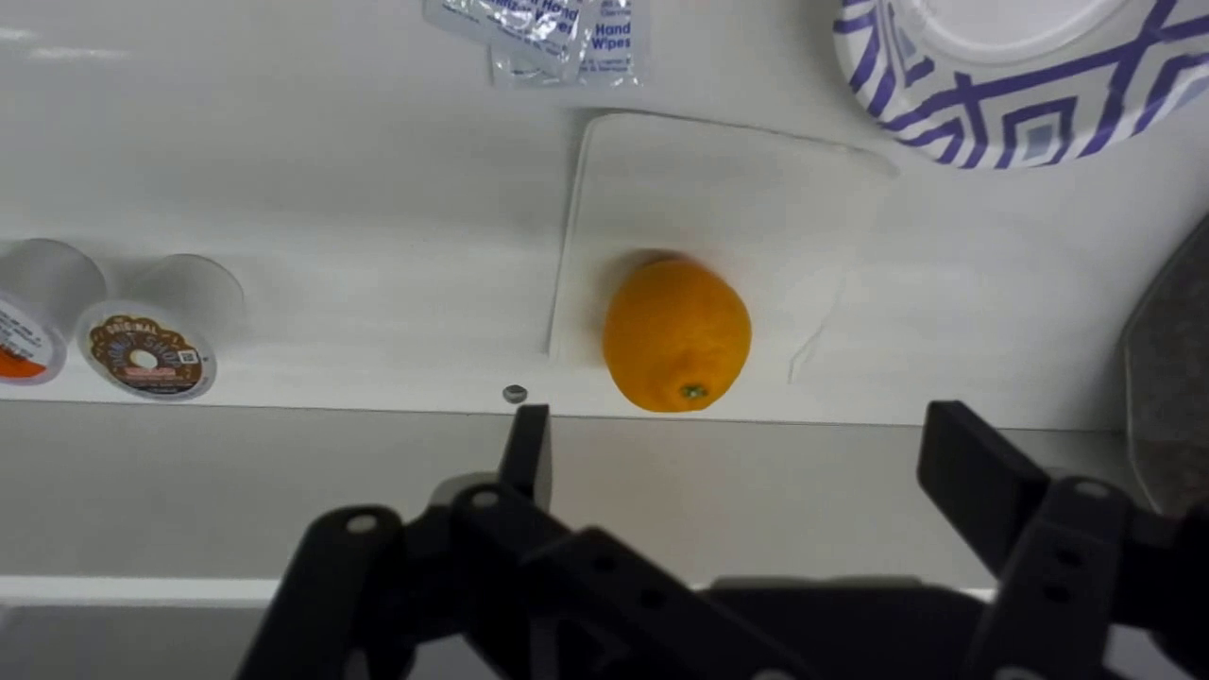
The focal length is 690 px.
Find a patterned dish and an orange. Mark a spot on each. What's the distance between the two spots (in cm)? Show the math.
Patterned dish: at (1039, 110), depth ≈ 24.6 cm
Orange: at (677, 322), depth ≈ 26.9 cm
Gap in the image plane ≈ 14.7 cm
Depth gap = 26.9 - 24.6 = 2.3 cm
Distance = √(gap in the image plane² + depth gap²) = √(14.7² + 2.3²) = 14.9 cm
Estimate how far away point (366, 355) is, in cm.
33.4
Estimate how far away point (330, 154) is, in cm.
27.2
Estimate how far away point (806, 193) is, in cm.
28.7
